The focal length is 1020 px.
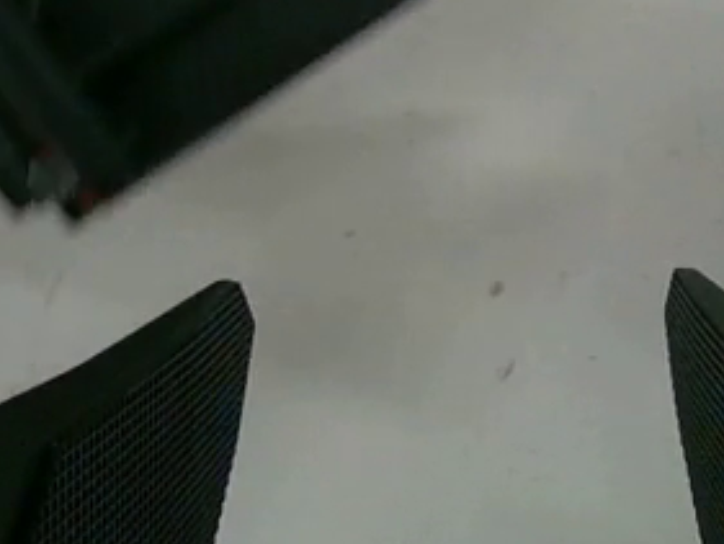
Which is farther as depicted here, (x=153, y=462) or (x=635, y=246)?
(x=635, y=246)

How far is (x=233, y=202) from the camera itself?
42.2 cm

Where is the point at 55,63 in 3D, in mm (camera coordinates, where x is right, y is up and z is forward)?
(-57, 40, 196)

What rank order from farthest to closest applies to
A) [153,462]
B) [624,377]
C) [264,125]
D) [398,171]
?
[264,125], [398,171], [624,377], [153,462]

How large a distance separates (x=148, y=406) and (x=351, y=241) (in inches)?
10.40

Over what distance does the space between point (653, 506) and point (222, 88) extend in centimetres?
16.5

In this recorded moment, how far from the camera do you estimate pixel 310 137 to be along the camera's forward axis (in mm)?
399

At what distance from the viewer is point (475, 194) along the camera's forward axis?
340mm

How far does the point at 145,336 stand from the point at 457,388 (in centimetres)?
21.5

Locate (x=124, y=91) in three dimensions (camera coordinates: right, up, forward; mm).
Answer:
(-48, 37, 212)

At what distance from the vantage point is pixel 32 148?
8.19 inches

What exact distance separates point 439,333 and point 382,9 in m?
0.146

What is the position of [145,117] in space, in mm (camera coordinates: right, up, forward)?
(-44, 32, 211)

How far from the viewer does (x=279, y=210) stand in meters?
0.402

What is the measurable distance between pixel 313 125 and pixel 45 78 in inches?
8.26

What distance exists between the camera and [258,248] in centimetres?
40.6

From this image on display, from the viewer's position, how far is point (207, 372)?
13.2 centimetres

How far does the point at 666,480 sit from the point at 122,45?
0.598 ft

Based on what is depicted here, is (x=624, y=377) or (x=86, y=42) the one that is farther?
(x=624, y=377)

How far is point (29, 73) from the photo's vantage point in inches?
7.63

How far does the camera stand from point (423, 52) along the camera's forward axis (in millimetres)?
368

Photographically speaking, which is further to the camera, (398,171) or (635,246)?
(398,171)

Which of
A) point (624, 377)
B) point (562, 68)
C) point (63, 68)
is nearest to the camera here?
point (63, 68)
